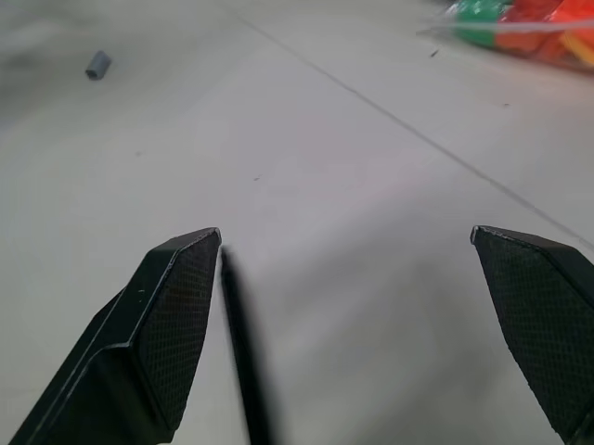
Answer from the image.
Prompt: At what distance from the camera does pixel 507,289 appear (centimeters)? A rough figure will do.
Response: 9 centimeters

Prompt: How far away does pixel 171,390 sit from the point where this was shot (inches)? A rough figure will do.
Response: 3 inches

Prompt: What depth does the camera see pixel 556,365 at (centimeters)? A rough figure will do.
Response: 7 centimeters

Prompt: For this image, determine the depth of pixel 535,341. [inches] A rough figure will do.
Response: 3 inches

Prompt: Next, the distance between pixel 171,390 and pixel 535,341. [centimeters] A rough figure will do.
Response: 7 centimeters

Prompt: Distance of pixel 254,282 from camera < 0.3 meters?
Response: yes

